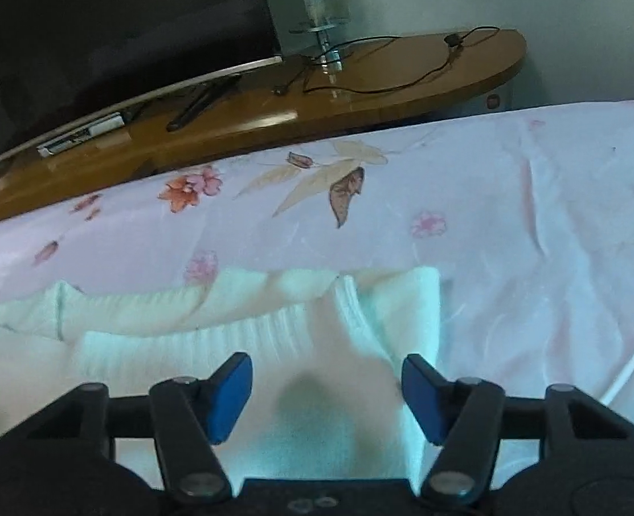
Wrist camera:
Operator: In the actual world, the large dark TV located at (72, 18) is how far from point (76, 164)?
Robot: 0.34 metres or so.
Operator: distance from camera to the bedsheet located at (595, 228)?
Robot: Estimated at 0.22 metres.
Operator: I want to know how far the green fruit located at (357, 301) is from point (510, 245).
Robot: I'd need a view that shows the green fruit, and this one doesn't.
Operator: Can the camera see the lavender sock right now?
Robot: No.
